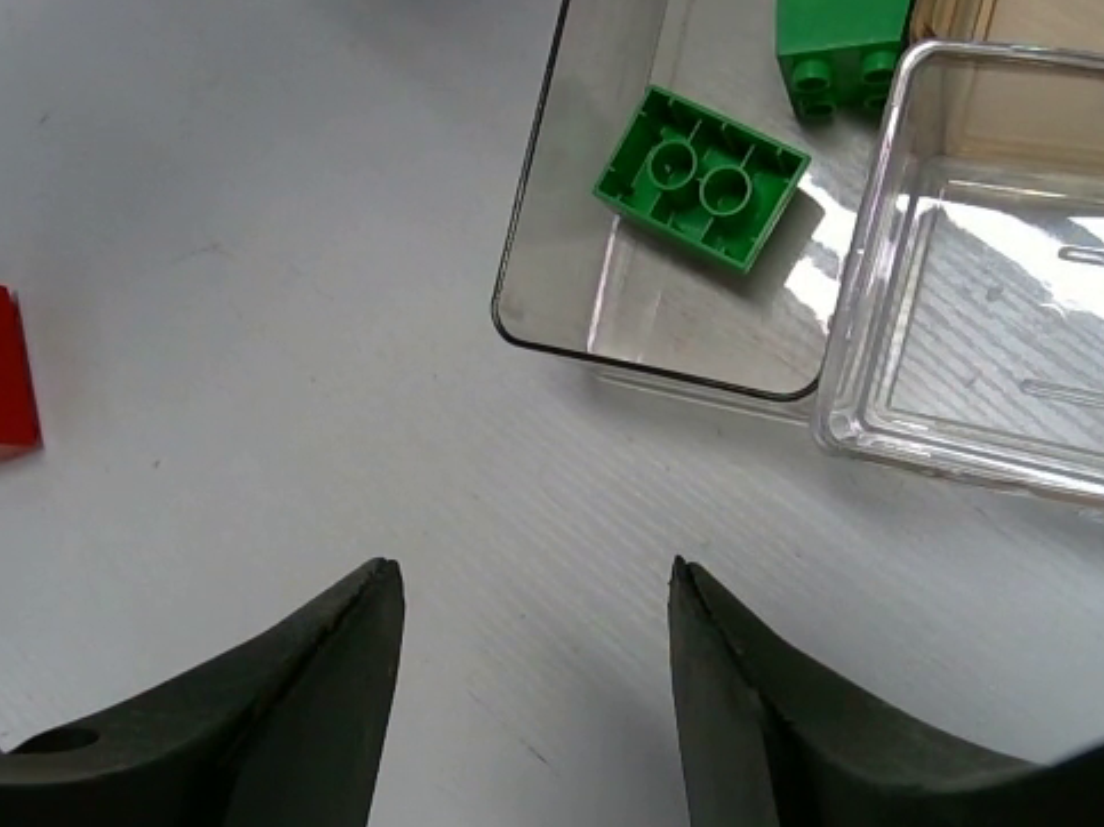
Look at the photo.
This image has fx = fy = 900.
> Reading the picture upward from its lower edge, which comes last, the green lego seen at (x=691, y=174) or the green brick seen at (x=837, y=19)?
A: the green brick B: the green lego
A
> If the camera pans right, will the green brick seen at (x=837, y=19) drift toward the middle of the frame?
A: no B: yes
B
